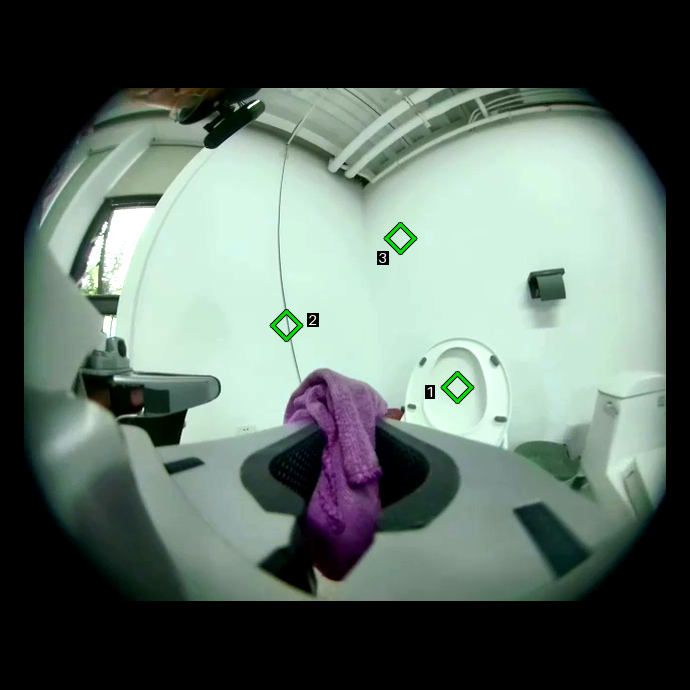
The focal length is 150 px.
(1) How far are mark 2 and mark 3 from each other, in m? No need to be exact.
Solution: Roughly 1.01 metres
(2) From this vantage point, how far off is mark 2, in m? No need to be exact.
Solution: Roughly 0.74 metres
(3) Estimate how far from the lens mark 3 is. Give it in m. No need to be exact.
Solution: Roughly 0.97 metres
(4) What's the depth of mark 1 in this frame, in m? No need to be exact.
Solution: Roughly 0.47 metres
